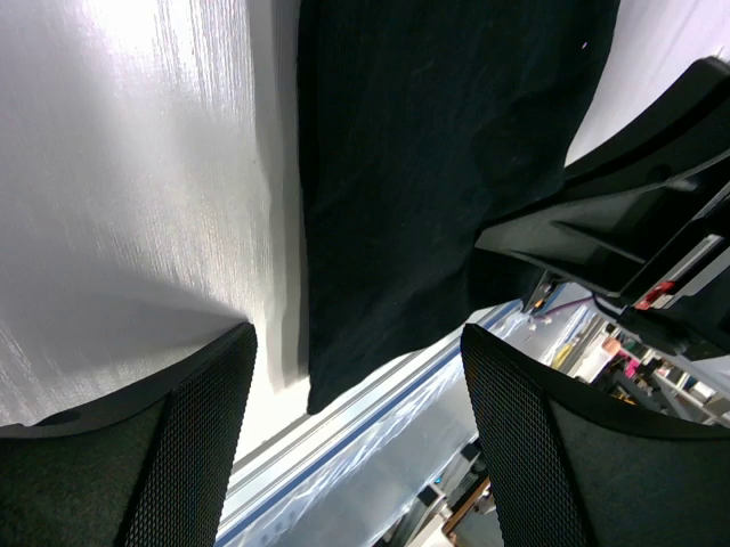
1. Pixel <340, 270> is how far from the camera?
a) 10.7 in
b) 6.1 in
c) 3.5 in
b) 6.1 in
2. Is pixel <202, 491> more remote from the camera than pixel <493, 30>?
a) No
b) Yes
a) No
3. How far is it from pixel <687, 506> over to pixel <202, 491>?
a) 3.6 in
b) 1.7 in
a) 3.6 in
4. Is it the case that pixel <242, 499> is closer to the camera than pixel <25, 32>?
a) No
b) Yes
a) No
5. From the camera, how far is pixel <687, 506>?
a) 3.3 in
b) 2.0 in
b) 2.0 in
6. I want to know how far pixel <251, 223> is from the camera.
a) 9.3 in
b) 4.7 in
c) 2.4 in
d) 18.5 in
b) 4.7 in
